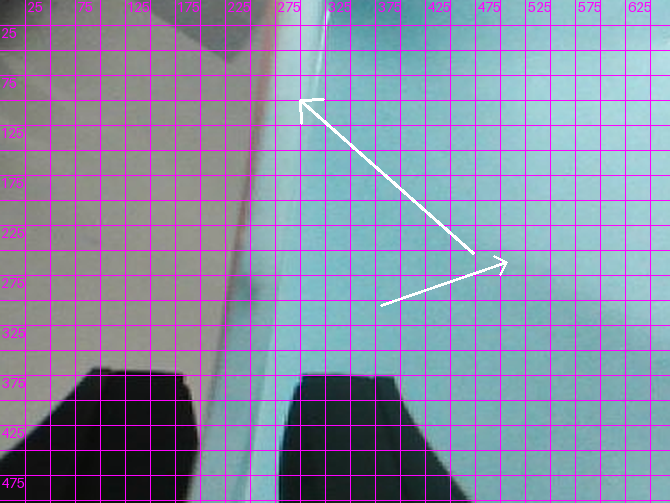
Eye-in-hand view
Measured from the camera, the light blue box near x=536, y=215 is twenty centimetres away.
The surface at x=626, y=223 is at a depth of twenty centimetres.
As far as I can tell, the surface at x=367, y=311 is nineteen centimetres from the camera.
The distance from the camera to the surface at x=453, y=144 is twenty centimetres.
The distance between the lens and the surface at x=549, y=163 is twenty centimetres.
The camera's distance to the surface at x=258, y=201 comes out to twelve centimetres.
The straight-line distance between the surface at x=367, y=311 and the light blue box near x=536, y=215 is four centimetres.
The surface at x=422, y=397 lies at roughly nineteen centimetres from the camera.
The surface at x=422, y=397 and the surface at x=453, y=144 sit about six centimetres from each other.
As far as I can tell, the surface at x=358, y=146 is twenty centimetres from the camera.
